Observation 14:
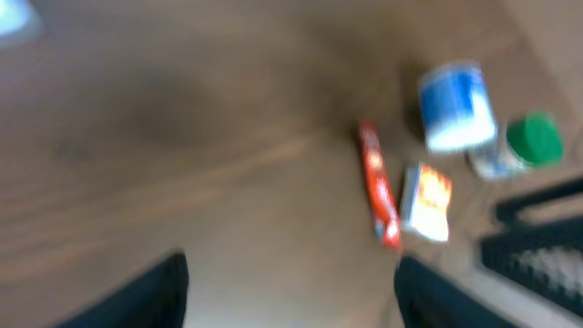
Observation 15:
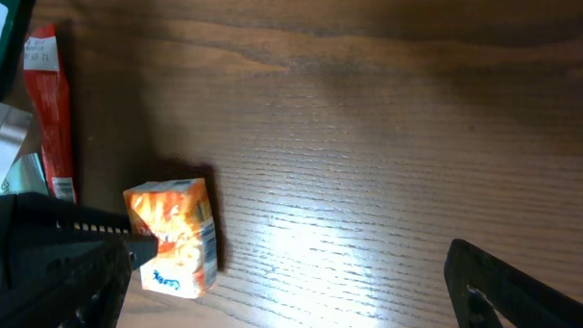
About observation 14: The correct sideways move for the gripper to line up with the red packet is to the right.
